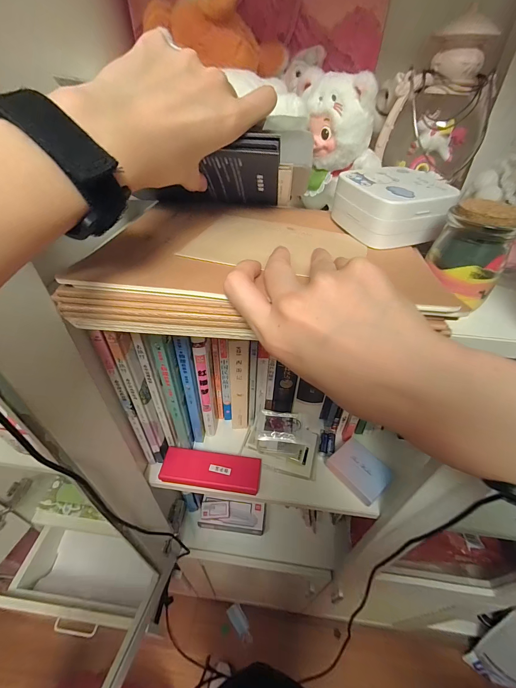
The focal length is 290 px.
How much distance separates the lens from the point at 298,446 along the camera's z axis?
529mm

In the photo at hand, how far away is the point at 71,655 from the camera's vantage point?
0.998m

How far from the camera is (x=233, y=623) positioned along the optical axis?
1147 mm

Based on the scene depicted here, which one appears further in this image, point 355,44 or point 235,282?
point 355,44

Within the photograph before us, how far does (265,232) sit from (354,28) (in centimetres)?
26.8

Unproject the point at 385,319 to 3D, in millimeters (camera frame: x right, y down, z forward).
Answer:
(60, -12, 139)

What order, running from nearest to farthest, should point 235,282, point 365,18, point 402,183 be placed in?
point 235,282
point 402,183
point 365,18

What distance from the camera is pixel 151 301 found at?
19.3 cm

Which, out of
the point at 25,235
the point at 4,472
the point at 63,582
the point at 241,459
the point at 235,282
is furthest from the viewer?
the point at 63,582

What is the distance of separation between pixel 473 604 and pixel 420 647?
29.6cm

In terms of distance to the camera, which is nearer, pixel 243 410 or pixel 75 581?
pixel 243 410

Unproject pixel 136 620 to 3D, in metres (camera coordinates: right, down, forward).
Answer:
(-0.242, 0.553, 0.585)

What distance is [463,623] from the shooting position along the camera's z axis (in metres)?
1.161

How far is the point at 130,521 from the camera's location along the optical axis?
44.9 centimetres

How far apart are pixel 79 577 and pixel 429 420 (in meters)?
1.177

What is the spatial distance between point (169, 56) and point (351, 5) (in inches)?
10.75

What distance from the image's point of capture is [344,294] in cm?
14.1

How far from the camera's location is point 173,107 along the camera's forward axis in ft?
0.567

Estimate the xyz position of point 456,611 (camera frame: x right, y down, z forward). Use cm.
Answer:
(79.0, 106.4, 116.9)

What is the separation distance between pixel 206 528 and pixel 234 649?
778 mm

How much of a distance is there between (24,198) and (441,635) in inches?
72.80

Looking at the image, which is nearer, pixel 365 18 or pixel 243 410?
pixel 365 18

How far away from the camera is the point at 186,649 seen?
3.543 feet
